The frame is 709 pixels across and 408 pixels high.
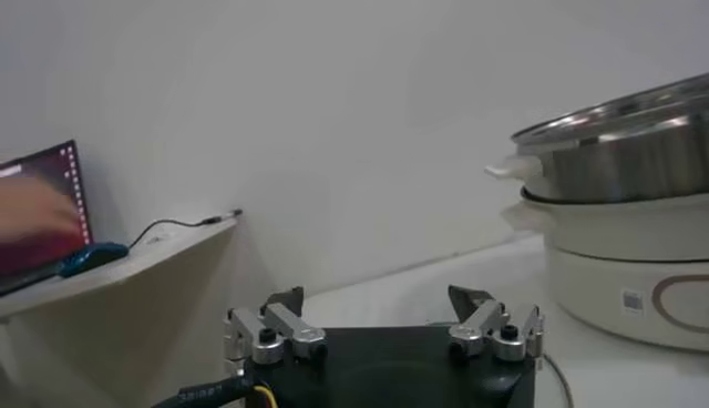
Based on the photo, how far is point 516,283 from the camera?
551mm

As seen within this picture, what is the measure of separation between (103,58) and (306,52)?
17.16 inches

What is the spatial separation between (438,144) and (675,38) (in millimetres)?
444

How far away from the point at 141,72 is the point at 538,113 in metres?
0.803

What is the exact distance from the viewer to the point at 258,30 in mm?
711

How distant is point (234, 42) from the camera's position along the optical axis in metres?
0.720

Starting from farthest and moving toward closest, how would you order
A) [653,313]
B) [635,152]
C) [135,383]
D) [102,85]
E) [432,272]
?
[135,383] > [102,85] > [432,272] > [653,313] > [635,152]

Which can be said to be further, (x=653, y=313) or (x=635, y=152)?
(x=653, y=313)

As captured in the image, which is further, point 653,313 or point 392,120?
point 392,120

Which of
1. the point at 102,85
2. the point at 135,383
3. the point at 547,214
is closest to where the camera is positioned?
the point at 547,214

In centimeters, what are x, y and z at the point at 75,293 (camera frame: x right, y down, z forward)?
(-37.3, 11.3, 47.6)

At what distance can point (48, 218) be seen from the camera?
2.542ft

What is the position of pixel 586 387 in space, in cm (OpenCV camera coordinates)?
(20.2, 15.9, 31.9)

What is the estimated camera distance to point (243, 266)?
31.58 inches

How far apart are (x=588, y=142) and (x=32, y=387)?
1302 mm

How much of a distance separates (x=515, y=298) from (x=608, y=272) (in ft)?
0.568

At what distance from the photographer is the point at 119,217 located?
0.819 meters

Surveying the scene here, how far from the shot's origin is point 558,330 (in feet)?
1.328

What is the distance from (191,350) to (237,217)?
348 mm

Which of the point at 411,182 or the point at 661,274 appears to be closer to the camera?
the point at 661,274

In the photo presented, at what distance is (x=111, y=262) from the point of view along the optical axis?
0.574m

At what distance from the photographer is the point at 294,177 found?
2.479 feet

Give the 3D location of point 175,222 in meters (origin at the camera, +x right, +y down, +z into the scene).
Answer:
(-0.376, 0.031, 0.747)
